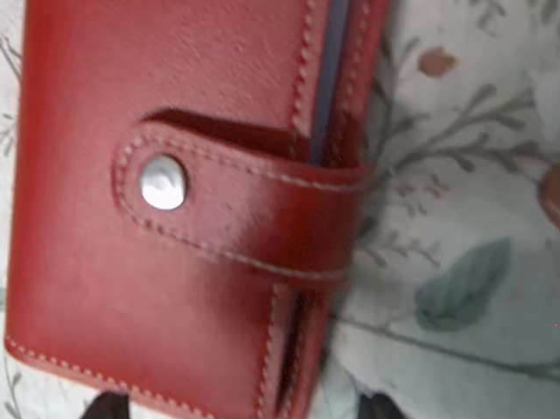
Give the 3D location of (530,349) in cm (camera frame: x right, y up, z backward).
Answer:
(4.6, -2.3, -11.9)

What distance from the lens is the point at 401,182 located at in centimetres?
12.0

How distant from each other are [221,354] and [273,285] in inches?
0.77

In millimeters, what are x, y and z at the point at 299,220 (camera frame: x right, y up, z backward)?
(3, -1, -107)

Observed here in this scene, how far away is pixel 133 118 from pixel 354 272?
5.5cm

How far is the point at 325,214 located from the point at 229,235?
0.061ft

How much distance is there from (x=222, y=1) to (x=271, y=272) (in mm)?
48

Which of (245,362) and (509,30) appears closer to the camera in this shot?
(509,30)

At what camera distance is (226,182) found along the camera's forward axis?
0.109 m

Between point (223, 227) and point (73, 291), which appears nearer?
point (223, 227)

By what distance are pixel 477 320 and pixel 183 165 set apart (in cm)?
6.3

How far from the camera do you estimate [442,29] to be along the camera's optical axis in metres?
0.109

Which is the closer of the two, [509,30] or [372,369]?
[509,30]

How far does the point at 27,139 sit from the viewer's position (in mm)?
127

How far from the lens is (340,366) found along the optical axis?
0.135 m

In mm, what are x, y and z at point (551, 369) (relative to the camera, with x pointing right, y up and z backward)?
(49, -26, -118)

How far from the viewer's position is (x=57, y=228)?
0.429 ft

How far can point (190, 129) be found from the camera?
111 millimetres

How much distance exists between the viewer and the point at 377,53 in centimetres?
10.7

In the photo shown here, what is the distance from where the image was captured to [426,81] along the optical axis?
4.42 inches

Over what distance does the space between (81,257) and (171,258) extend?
0.022 metres
